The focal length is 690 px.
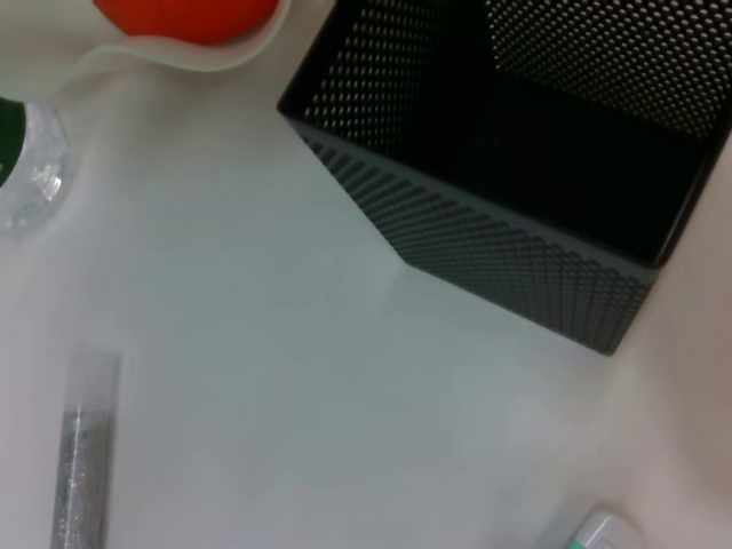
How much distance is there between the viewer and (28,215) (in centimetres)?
26.0

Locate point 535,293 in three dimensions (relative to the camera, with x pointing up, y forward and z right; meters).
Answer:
(-0.004, 0.169, 0.040)

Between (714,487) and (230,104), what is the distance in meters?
0.201

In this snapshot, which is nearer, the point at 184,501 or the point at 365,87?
the point at 365,87

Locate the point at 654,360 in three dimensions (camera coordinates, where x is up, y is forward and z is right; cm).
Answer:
(-2.4, 20.0, 8.1)

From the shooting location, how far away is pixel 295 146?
9.71 inches

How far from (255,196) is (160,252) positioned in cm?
4.0

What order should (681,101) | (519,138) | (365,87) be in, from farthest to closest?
1. (519,138)
2. (681,101)
3. (365,87)

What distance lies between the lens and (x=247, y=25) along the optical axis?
245 millimetres

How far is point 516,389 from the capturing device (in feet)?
0.682

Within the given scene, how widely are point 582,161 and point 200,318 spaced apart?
0.137 metres

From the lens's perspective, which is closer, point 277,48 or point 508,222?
point 508,222

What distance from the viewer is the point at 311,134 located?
0.128 metres

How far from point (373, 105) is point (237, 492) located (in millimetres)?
133

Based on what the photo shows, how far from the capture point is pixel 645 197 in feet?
0.687

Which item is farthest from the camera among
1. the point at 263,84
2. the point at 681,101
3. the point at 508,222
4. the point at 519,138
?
the point at 263,84

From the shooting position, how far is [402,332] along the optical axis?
0.221 metres

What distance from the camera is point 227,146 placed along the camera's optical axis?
0.833 ft

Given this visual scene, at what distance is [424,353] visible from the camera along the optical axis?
21.7cm

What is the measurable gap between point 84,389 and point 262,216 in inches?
3.44

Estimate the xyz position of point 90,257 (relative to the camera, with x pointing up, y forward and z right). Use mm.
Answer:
(7, 258, -104)
